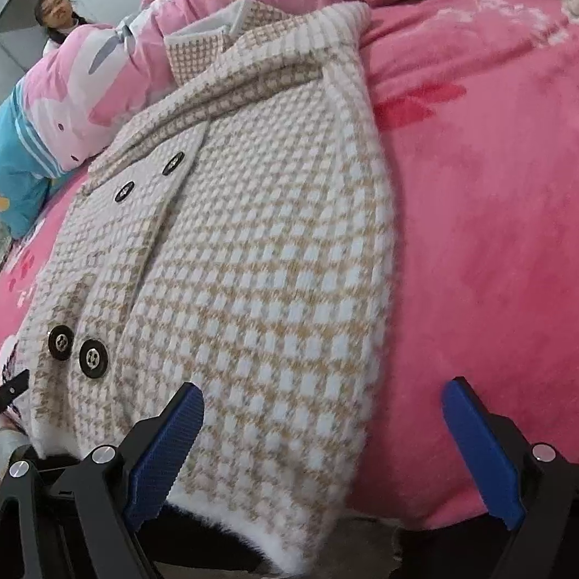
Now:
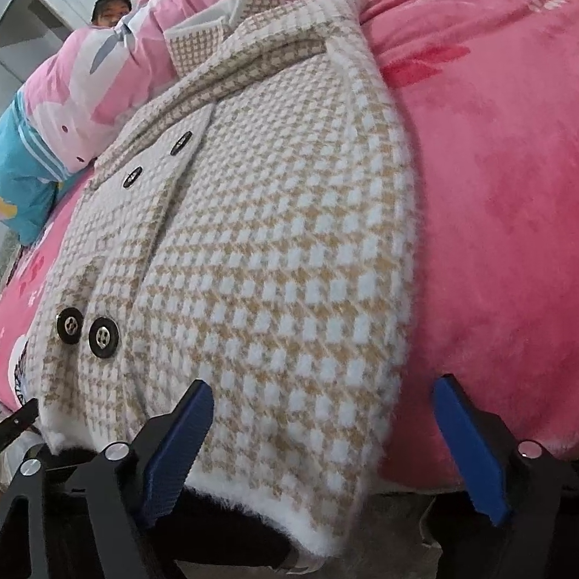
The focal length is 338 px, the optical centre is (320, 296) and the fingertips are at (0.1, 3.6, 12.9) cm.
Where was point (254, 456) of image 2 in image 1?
[233, 484]
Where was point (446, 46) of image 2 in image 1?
[442, 84]
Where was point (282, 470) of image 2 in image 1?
[258, 497]
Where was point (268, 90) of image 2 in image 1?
[262, 115]
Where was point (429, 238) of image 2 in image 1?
[401, 304]
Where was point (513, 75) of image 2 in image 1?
[505, 124]
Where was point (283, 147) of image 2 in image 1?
[272, 186]
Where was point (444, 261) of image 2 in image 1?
[413, 328]
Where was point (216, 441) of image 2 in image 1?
[199, 467]
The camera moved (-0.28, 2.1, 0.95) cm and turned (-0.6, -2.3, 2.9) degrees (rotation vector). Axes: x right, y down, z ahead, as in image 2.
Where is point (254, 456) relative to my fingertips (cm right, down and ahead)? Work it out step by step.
Match in image 1: (233, 484)
Lens distortion: too large to triangulate
Estimated depth ≈ 13.4 cm
Right of the camera ≈ -2.9 cm
Down from the camera ≈ 7.0 cm
Offset = (right, down, depth) - fingertips = (-2.9, 7.0, 13.4) - (0.1, 3.6, 12.9) = (-3.0, 3.4, 0.5) cm
If I closed now, would that point be between the fingertips? no
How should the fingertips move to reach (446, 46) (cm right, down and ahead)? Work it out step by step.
Match in image 1: (442, 84)
Lens distortion: too large to triangulate
Estimated depth ≈ 18.4 cm
Right of the camera ≈ 9.2 cm
Down from the camera ≈ -18.2 cm
Offset = (right, down, depth) - fingertips = (9.2, -18.2, 18.4) - (0.1, 3.6, 12.9) = (9.1, -21.8, 5.5) cm
If I closed now, would that point be between the fingertips? no
